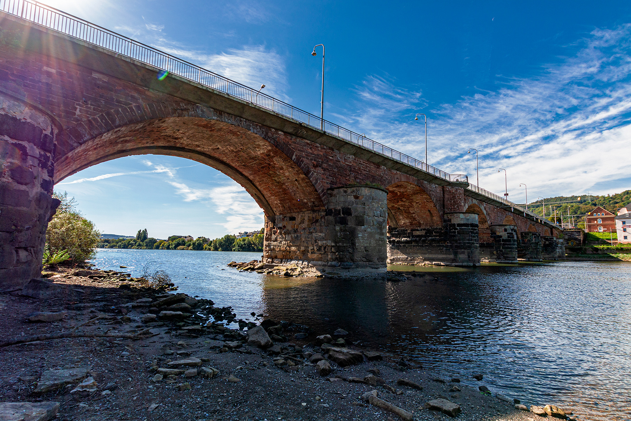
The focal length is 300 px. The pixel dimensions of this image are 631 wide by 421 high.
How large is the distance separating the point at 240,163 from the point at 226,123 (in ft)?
14.9

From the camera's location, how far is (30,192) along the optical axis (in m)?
7.33

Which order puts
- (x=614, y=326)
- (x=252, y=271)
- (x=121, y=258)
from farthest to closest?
(x=121, y=258) → (x=252, y=271) → (x=614, y=326)

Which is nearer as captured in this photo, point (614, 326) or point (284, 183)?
point (614, 326)

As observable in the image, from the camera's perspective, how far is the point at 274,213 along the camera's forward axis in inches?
898

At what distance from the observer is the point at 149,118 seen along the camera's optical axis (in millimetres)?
11367

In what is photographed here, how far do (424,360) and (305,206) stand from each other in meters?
15.4

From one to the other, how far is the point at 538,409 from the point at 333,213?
1500 centimetres

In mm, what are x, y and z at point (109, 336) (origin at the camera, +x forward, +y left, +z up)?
(4734, 3255, -1982)

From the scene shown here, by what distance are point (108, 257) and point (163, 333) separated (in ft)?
177

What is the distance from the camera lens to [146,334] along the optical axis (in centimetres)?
521

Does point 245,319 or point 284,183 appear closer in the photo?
point 245,319

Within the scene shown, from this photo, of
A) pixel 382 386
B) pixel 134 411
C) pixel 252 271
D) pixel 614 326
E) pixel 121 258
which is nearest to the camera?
pixel 134 411

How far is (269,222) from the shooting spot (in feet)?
77.0

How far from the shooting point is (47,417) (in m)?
2.32

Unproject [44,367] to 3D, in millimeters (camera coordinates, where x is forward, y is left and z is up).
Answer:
(3301, 2985, -1729)

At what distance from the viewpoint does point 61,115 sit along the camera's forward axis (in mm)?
8898

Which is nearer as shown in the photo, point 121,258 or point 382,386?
point 382,386

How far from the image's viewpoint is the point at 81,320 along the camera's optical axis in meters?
5.52

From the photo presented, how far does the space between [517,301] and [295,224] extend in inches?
532

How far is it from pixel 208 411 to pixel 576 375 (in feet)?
17.2

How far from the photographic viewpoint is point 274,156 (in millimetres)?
17000

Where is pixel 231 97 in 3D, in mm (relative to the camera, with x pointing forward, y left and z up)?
(13461, 3767, 5060)
